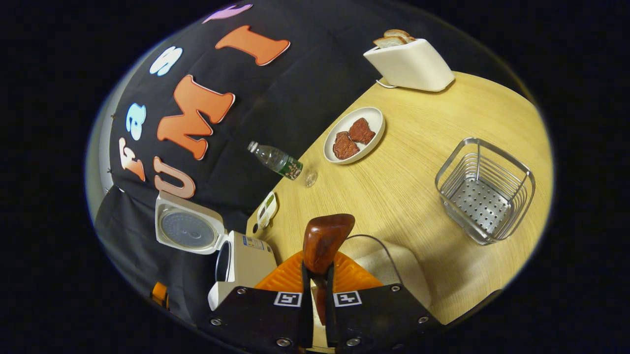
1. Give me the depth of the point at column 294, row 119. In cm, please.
55.6 cm
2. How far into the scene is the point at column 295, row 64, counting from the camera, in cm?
41.0 cm
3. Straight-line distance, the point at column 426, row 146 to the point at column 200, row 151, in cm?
76.9 cm
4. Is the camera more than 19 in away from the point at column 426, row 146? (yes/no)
No
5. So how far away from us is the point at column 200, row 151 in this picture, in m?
0.536 m
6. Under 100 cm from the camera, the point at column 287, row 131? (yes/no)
Yes
